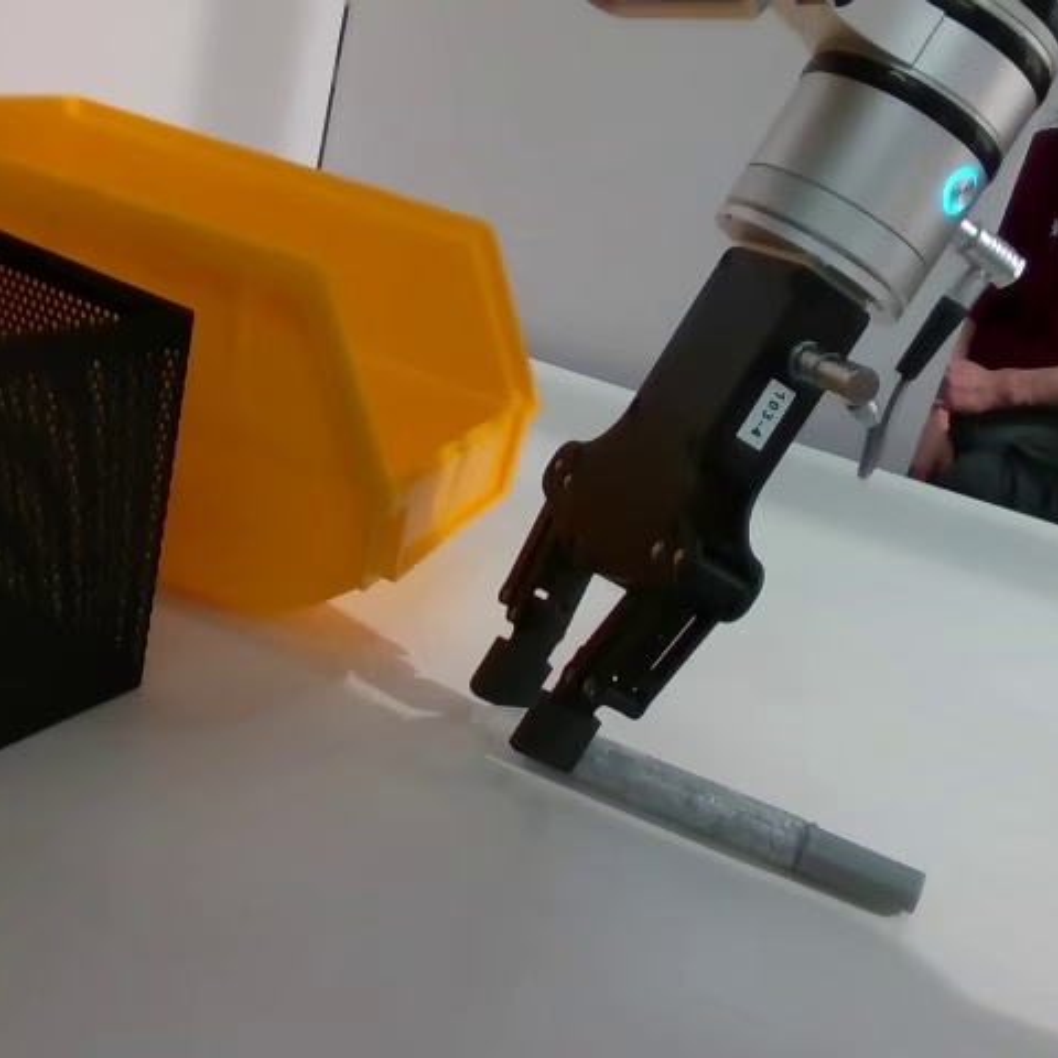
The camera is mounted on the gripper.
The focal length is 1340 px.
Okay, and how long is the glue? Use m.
0.096
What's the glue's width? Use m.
0.017
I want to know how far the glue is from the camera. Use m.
0.370
